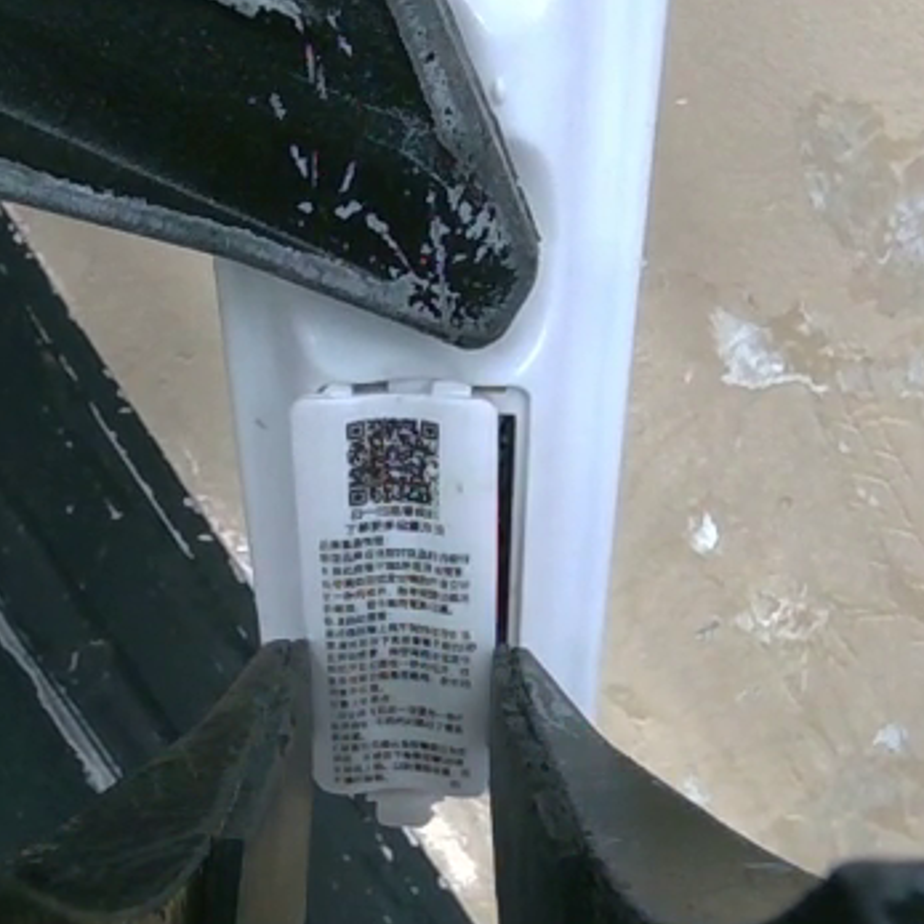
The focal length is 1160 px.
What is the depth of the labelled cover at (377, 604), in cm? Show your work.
Physical size ≈ 2.4 cm
Edges: (307, 609), (496, 597)
Apparent size = √((496 - 307)² + (609 - 597)²) = 189 px
Depth = focal length × physical size / apparent size = 1160 × 2.4 / 189 = 14.7 cm
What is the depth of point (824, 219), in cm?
28.8
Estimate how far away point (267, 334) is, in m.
0.139
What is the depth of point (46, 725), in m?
0.309
